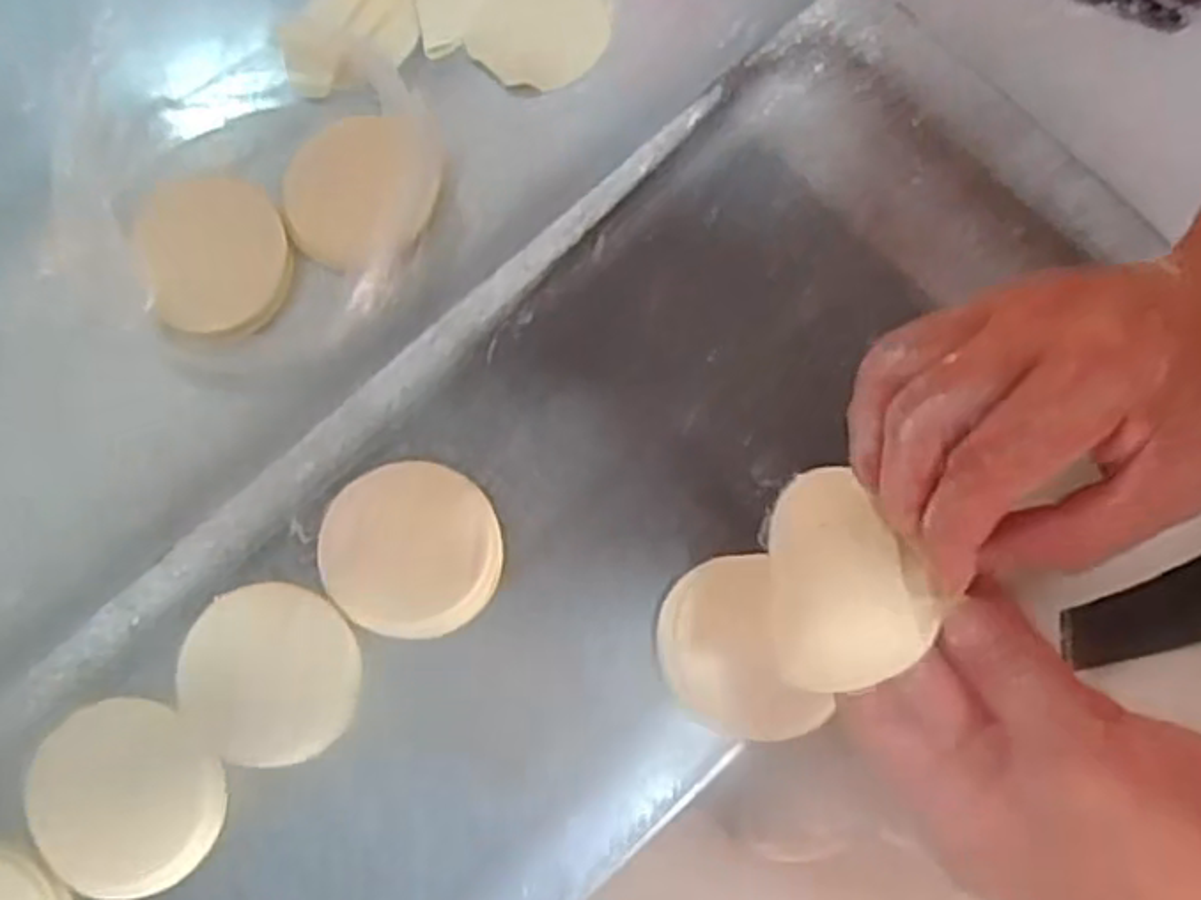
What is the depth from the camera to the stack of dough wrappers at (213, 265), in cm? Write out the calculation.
Edge pixels: (215, 174), (214, 335)
True size parallel to the image plane ≈ 9.0 cm
Size in the image = √((215 - 214)² + (335 - 174)²) = 161 px
Focal length ≈ 1030 px
Depth = focal length × true size / size in the image = 1030 × 9.0 / 161 = 57.6 cm
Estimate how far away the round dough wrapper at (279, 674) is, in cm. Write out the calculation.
Edge pixels: (174, 675), (362, 674)
True size parallel to the image plane ≈ 9.1 cm
Size in the image = √((362 - 174)² + (675 - 674)²) = 188 px
Depth = focal length × true size / size in the image = 1030 × 9.1 / 188 = 49.9 cm
